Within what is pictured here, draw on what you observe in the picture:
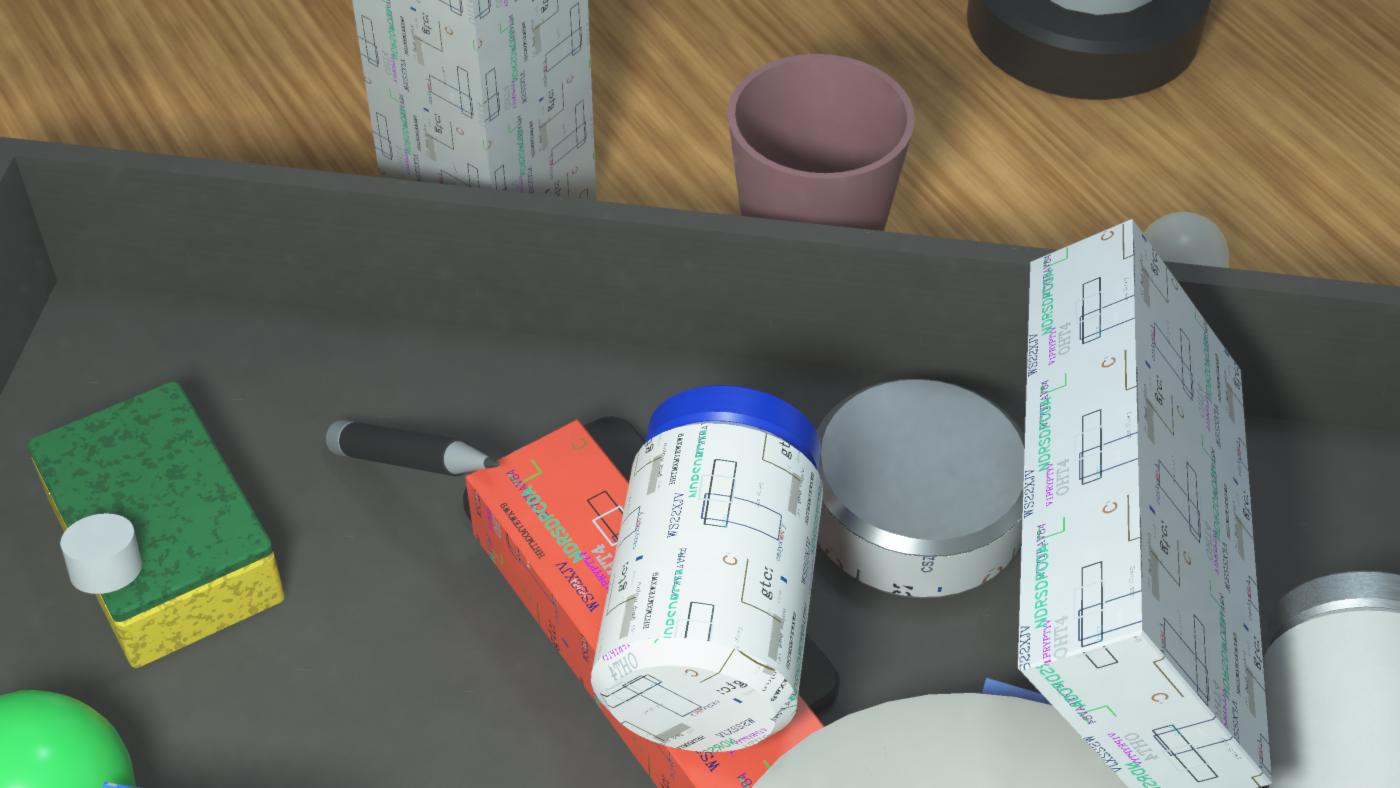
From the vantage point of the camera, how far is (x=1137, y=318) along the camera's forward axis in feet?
2.117

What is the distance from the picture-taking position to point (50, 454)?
736 mm

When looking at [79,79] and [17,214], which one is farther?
[79,79]

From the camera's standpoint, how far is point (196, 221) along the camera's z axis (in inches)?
31.65

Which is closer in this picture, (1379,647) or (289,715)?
(1379,647)

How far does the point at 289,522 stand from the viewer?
0.762 m

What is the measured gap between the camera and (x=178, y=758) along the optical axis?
694 millimetres

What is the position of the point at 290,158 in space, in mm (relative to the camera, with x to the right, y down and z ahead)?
(-186, -107, 900)

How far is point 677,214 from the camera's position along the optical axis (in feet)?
2.530

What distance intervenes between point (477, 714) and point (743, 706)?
0.441 ft

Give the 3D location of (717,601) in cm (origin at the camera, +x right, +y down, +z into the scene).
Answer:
(0.5, 6.3, 60.4)

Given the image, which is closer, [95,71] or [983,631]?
[983,631]

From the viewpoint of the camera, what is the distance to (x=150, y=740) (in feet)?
2.292

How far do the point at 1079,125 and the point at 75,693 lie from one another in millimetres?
508

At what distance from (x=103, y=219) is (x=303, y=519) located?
158mm

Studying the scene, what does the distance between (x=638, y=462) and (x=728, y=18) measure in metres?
0.374

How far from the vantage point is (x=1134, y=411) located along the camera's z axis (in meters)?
0.614
